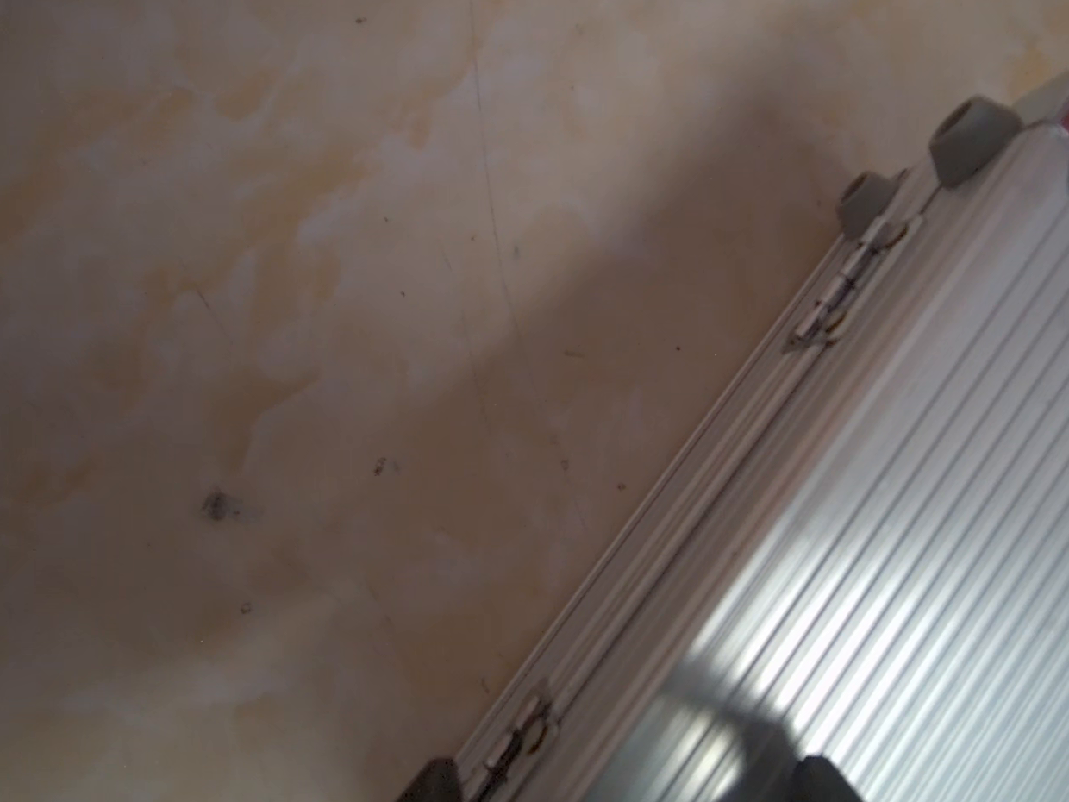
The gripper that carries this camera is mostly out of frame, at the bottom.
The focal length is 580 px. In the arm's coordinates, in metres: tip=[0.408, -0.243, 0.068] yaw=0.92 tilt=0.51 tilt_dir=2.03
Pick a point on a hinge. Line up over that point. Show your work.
Hinge: pixel (518, 744)
Where the gripper would land: (616, 790)
Error right in the picture ≈ -0.015 m
Error up in the picture ≈ 0.003 m
Picture right, in the arm's axes = (cos(yaw), sin(yaw)) = (cos(0.92), sin(0.92)) = (0.606, 0.796)
Picture up, in the arm's axes = (-sin(yaw), cos(yaw)) = (-0.796, 0.606)
Move = error right · picture right + error up · picture up = -0.015 · (0.606, 0.796) + 0.003 · (-0.796, 0.606) = (-0.011, -0.010) m
Goal = tip + move = (0.408, -0.243) + (-0.011, -0.010) = (0.397, -0.253) m
Length of the move = √((-0.011)² + (-0.010)²) = 0.015 m
Already lined up (within 0.02 m)? 0.015 < 0.02, so yes
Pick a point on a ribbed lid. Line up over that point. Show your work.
Ribbed lid: pixel (1042, 534)
Where the gripper would land: (616, 790)
Error right in the picture ≈ 0.075 m
Error up in the picture ≈ 0.038 m
Picture right, in the arm's axes = (cos(yaw), sin(yaw)) = (cos(0.92), sin(0.92)) = (0.606, 0.796)
Picture up, in the arm's axes = (-sin(yaw), cos(yaw)) = (-0.796, 0.606)
Move = error right · picture right + error up · picture up = 0.075 · (0.606, 0.796) + 0.038 · (-0.796, 0.606) = (0.015, 0.083) m
Goal = tip + move = (0.408, -0.243) + (0.015, 0.083) = (0.423, -0.160) m
Length of the move = √(0.015² + 0.083²) = 0.084 m
Already lined up (within 0.02 m)? 0.084 ≥ 0.02, so no
